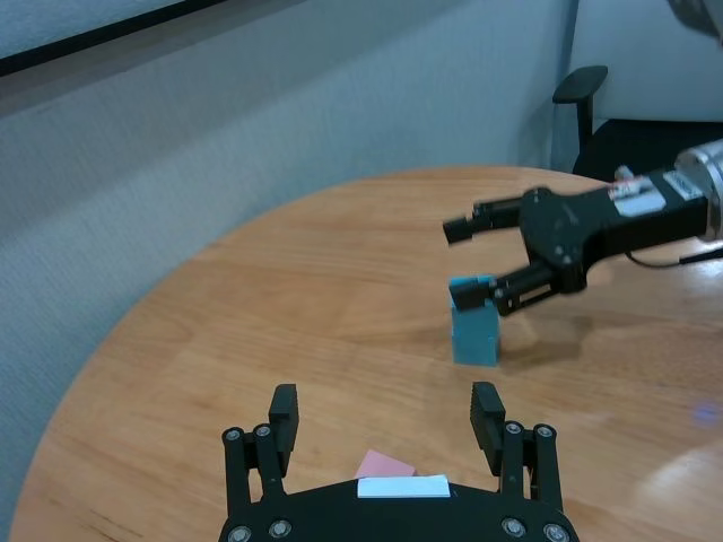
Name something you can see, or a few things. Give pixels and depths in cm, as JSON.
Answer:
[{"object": "pink block", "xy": [383, 464], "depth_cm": 24.7}, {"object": "black office chair", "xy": [582, 90], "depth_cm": 107.0}]

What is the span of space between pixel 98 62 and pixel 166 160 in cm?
11.0

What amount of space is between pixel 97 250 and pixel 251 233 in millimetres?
171

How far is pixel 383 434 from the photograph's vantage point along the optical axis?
296 mm

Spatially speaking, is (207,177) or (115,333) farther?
(207,177)

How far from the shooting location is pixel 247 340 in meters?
0.40

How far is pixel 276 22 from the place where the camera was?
0.55m

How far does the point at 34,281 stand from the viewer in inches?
16.68

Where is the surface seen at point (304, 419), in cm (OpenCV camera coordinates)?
(-3.7, 10.4, 32.0)

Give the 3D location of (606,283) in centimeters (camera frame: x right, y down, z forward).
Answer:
(20.1, 0.7, 35.4)

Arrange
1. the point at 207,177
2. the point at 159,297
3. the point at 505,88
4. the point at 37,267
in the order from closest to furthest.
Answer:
the point at 37,267
the point at 159,297
the point at 207,177
the point at 505,88

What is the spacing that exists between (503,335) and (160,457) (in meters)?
0.27

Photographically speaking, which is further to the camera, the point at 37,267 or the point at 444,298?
the point at 37,267

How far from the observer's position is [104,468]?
0.33 m

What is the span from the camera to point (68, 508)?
12.05 inches

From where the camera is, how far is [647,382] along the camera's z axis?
0.28 meters

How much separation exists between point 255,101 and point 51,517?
46.9cm

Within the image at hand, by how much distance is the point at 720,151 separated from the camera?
0.816 feet
